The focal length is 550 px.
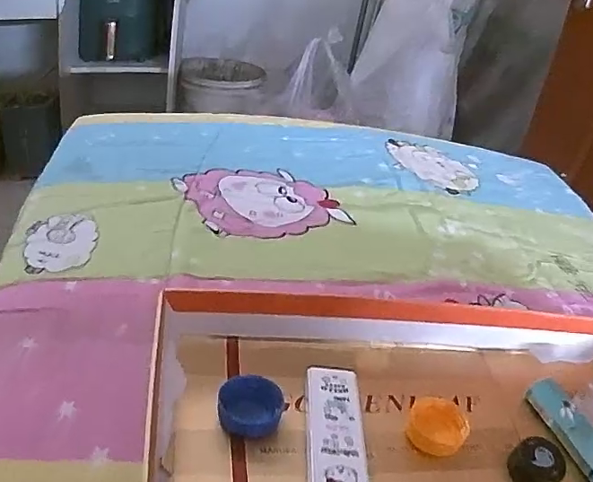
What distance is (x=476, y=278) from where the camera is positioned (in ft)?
1.243

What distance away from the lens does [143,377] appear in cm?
25.9

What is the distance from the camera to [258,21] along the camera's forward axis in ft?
6.151

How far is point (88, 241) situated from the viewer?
13.70 inches

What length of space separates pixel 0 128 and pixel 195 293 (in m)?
1.646

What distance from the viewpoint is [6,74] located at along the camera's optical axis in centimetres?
165.8

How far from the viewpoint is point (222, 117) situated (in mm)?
558

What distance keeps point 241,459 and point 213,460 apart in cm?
1.2

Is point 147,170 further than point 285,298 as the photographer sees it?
Yes

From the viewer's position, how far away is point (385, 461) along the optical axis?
23.5 cm

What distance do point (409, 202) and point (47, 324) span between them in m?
0.300

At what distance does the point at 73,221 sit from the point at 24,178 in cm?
152.0

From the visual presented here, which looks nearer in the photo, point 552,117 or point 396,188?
point 396,188

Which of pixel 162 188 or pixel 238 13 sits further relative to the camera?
pixel 238 13

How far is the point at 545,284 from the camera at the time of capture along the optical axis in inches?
15.73

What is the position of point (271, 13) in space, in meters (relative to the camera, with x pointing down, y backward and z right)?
(-0.825, -1.864, -0.084)

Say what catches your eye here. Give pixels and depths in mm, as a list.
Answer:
- white lighter [339, 433]: 231 mm

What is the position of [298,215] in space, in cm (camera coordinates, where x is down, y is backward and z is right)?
(-1.9, -41.1, 0.1)
